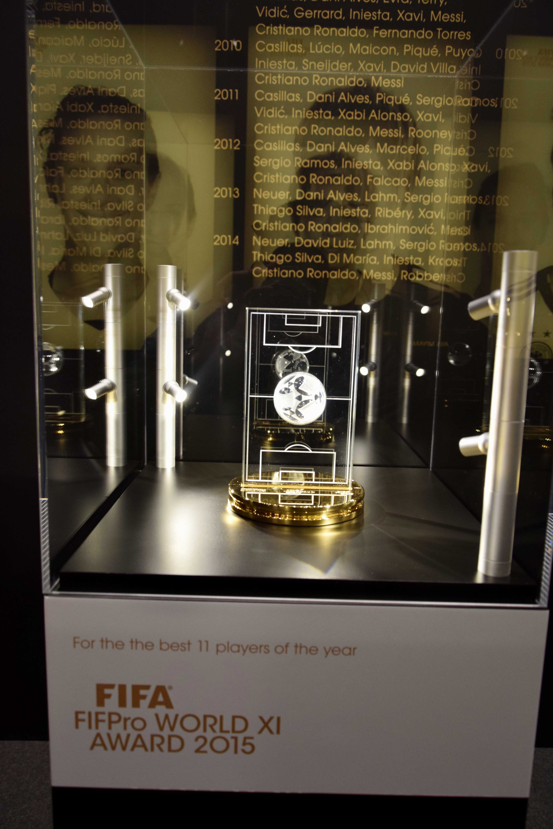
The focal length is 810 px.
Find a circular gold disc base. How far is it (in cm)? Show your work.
Location: (295, 509)
Endpoints: (229, 504), (361, 511)
Size in the image = √((361 - 229)² + (511 - 504)²) = 132 px
Actual size ≈ 15.7 cm
Distance from the camera = focal length · actual size / size in the image = 810 · 15.7 / 132 = 96.3 cm
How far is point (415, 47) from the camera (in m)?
1.023
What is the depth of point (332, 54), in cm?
101.9
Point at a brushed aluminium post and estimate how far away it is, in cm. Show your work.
Location: (508, 409)
Endpoints: (493, 574), (521, 250)
Size in the image = √((521 - 493)² + (574 - 250)²) = 325 px
Actual size ≈ 32.2 cm
Distance from the camera = focal length · actual size / size in the image = 810 · 32.2 / 325 = 80.3 cm
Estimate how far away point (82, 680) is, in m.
0.814
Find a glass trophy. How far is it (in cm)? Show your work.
Location: (298, 418)
Endpoints: (295, 524), (303, 310)
Size in the image = √((303 - 295)² + (524 - 310)²) = 214 px
Actual size ≈ 26.3 cm
Distance from the camera = focal length · actual size / size in the image = 810 · 26.3 / 214 = 99.5 cm
